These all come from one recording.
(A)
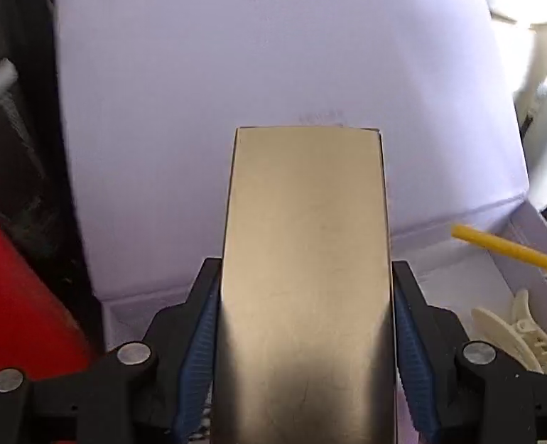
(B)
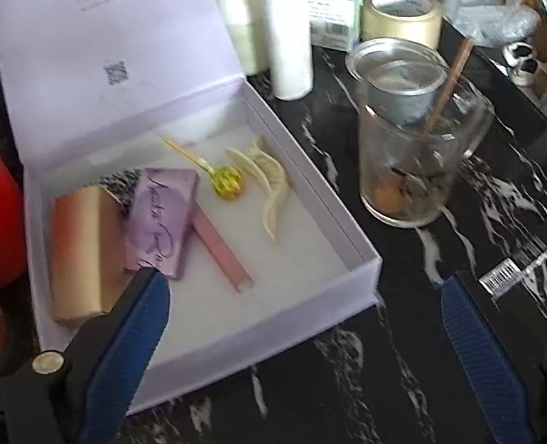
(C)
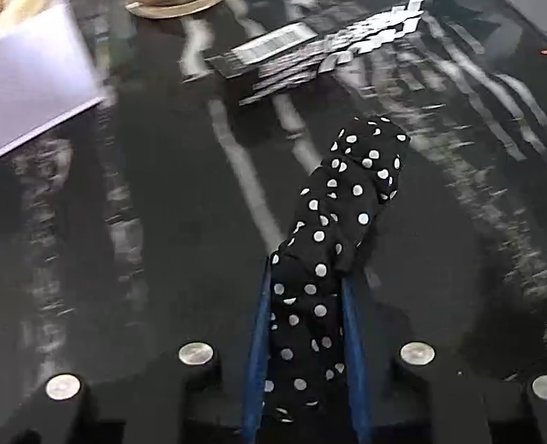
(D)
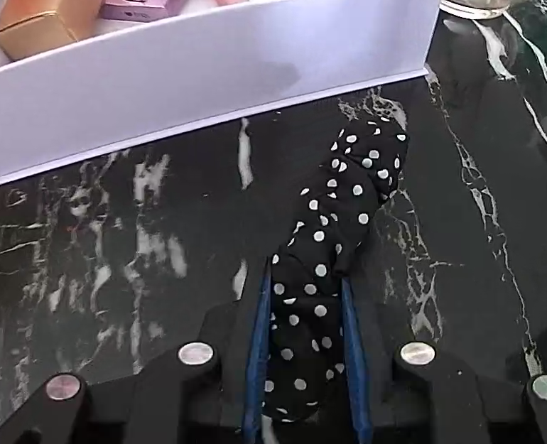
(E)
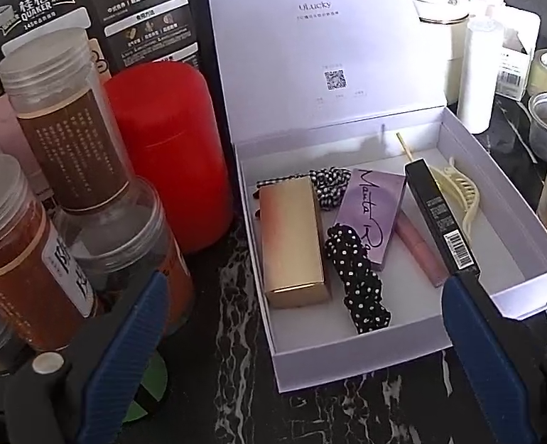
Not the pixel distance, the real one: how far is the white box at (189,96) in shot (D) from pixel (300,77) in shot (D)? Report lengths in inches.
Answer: 2.0
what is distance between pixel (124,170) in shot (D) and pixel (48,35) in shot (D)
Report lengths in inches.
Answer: 3.3
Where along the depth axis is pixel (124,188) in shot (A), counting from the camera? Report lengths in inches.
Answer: 6.9
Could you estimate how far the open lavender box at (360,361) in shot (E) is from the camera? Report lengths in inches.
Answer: 11.2
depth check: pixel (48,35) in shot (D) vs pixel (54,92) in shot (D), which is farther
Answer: pixel (48,35) in shot (D)
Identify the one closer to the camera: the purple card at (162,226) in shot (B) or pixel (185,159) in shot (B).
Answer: purple card at (162,226) in shot (B)
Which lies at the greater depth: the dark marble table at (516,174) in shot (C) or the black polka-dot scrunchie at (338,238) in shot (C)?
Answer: dark marble table
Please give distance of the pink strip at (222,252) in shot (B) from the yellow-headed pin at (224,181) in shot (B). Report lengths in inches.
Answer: 2.4
